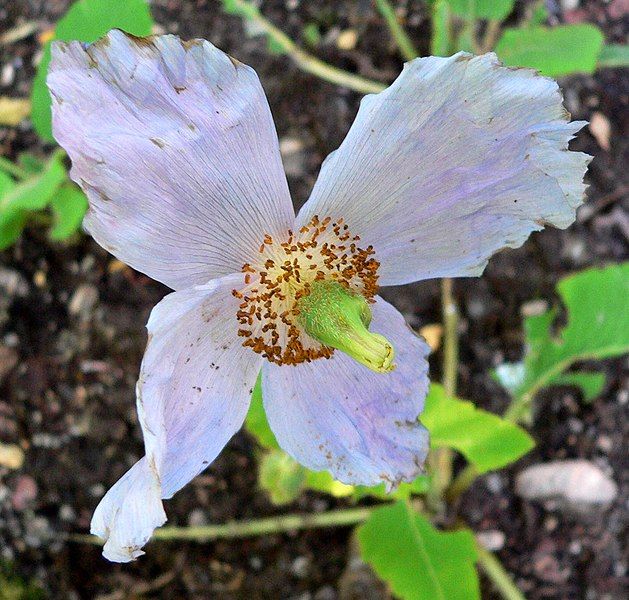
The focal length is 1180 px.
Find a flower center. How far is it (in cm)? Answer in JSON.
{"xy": [298, 283], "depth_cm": 16.2}
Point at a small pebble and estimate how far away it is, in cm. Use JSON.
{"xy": [567, 484], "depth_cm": 24.1}
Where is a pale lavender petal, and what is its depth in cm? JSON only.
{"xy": [453, 167], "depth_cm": 14.9}
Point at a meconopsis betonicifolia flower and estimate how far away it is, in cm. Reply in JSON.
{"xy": [288, 266], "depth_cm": 16.1}
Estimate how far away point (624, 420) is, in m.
0.248
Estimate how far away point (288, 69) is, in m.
0.256
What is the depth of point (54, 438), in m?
0.242
